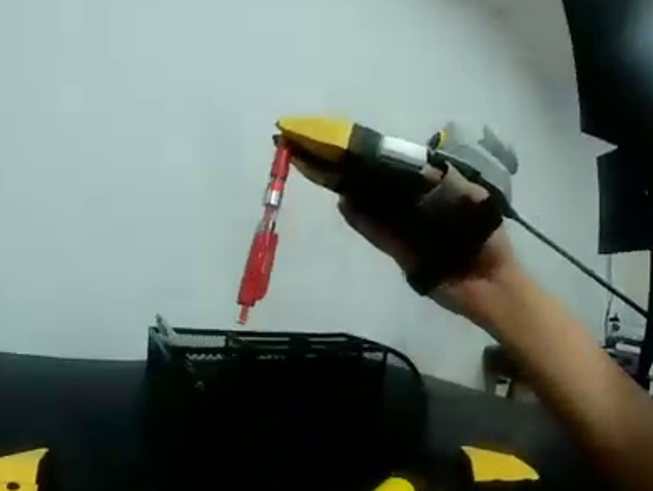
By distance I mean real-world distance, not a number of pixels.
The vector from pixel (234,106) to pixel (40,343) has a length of 54 cm.
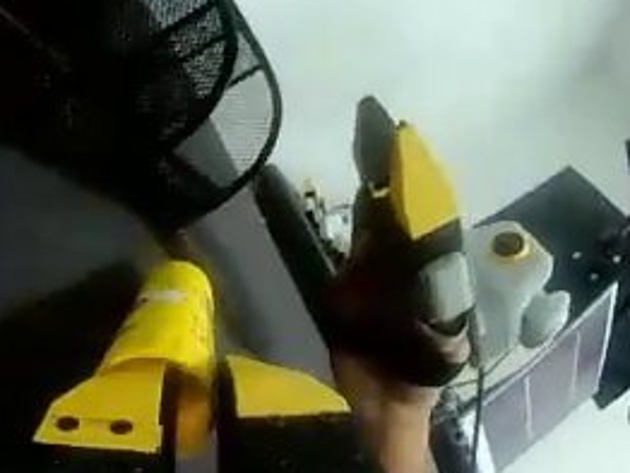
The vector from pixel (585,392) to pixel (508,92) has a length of 129 cm.
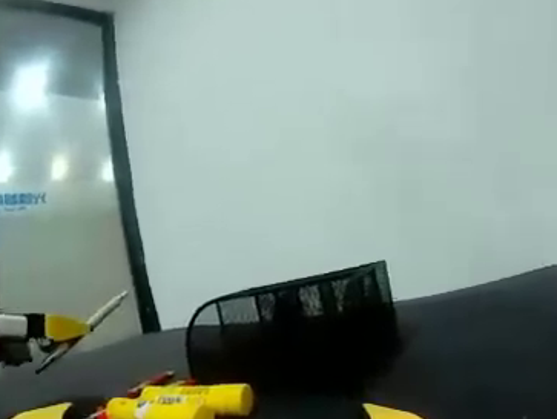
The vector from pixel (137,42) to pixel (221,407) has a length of 141 cm.
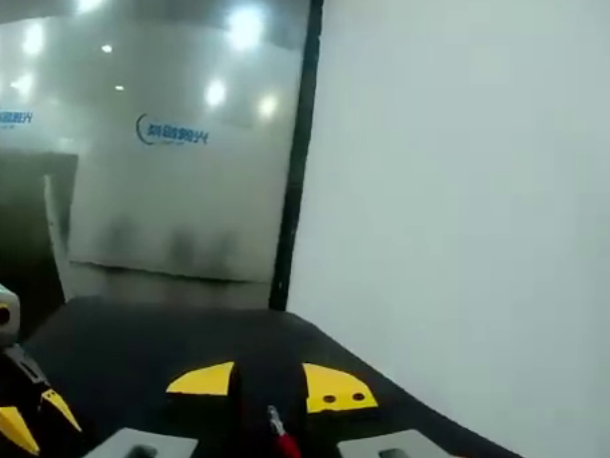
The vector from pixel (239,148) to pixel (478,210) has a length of 75 cm.
